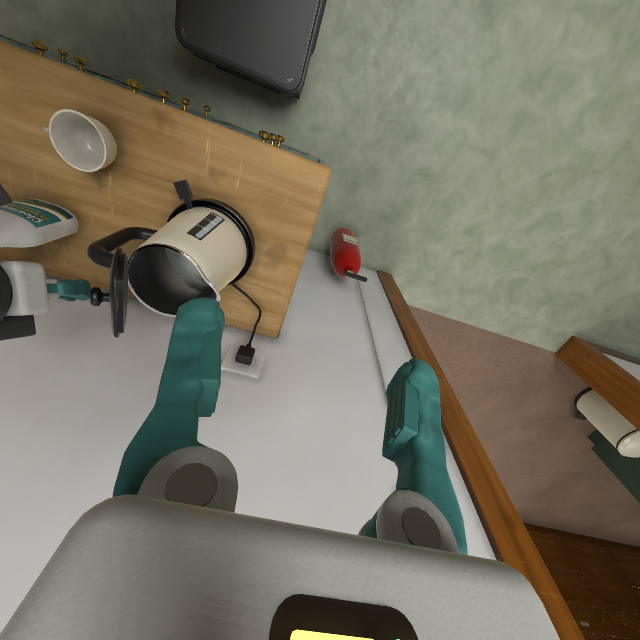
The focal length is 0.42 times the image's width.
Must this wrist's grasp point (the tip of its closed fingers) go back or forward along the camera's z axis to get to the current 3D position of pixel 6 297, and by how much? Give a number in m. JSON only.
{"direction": "forward", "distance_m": 0.120}

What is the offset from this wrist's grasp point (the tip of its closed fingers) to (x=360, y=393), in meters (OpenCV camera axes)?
(0.099, 0.161, 0.563)

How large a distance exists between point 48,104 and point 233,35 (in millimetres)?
665

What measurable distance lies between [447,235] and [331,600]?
159.3cm

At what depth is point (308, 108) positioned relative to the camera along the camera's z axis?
46.36 inches

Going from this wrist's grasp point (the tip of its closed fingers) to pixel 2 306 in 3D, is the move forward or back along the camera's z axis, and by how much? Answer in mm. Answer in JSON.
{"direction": "forward", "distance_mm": 119}

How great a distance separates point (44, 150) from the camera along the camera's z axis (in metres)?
0.54

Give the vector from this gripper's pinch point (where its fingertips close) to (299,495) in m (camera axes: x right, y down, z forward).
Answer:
(-0.028, 0.256, 0.321)

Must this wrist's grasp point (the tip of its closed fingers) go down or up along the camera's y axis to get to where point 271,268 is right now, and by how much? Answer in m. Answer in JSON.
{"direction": "up", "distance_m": 0.127}

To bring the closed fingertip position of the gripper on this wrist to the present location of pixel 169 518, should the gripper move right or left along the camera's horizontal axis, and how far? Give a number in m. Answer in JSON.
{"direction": "left", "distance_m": 0.017}

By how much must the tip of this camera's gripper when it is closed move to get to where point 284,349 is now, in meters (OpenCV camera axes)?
(-0.086, 0.062, 0.607)

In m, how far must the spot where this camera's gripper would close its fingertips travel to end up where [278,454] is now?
0.43

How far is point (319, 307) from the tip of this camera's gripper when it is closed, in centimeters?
86.1

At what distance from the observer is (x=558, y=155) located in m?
1.25

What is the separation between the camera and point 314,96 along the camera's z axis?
3.797ft

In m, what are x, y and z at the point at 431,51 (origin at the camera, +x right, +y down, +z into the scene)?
(0.417, -1.005, 1.084)

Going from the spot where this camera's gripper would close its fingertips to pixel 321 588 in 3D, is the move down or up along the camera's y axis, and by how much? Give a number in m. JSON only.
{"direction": "down", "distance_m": 0.023}

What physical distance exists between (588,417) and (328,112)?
93.47 inches

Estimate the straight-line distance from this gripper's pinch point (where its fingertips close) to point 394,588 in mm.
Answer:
87

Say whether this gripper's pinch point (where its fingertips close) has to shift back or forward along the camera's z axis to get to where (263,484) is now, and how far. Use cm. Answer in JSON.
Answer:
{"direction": "forward", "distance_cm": 31.7}
